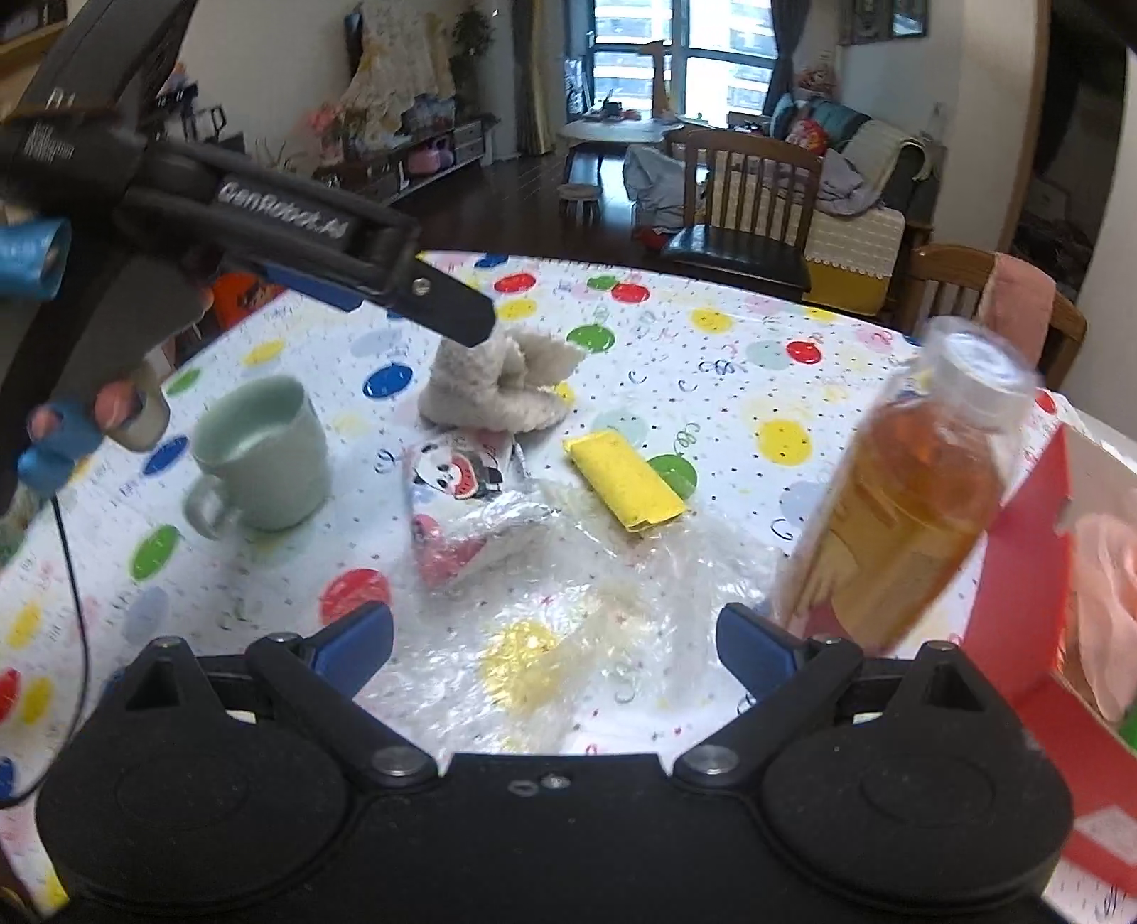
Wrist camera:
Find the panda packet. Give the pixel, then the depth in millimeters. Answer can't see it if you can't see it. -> column 462, row 512, 279 mm
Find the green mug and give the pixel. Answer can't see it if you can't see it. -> column 263, row 454
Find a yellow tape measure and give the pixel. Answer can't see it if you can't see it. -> can't see it
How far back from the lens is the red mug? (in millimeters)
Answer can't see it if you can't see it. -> can't see it
